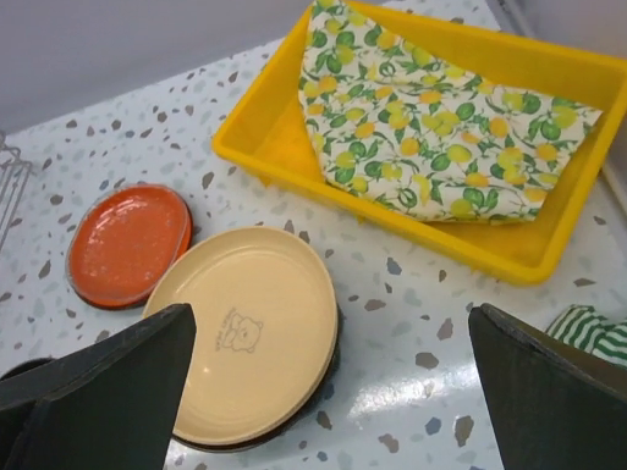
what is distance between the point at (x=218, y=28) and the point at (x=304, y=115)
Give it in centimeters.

approx. 23.2 centimeters

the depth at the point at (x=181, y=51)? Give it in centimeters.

approx. 70.2 centimeters

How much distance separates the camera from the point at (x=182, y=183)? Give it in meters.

approx. 0.604 meters

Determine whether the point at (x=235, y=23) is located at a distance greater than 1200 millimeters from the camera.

no

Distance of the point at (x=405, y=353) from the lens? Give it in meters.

approx. 0.441 meters

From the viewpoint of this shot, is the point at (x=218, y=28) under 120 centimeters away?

yes

